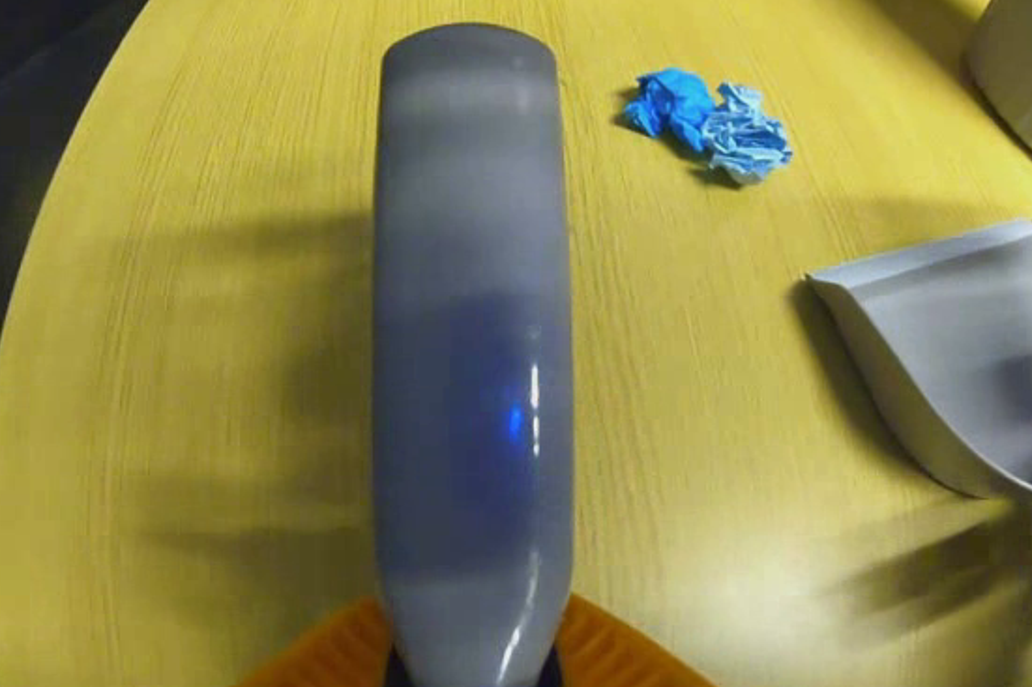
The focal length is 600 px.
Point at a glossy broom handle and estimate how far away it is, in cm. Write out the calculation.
Pixel: (467, 186)
Opposite edges: (373, 425), (570, 425)
Size in the image = 570 - 373 = 197 px
Real size ~ 3.5 cm
Distance from the camera = focal length * real size / size in the image = 600 * 3.5 / 197 = 10.7 cm
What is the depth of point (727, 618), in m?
0.19
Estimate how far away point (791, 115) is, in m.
0.29
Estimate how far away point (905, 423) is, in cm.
20.1
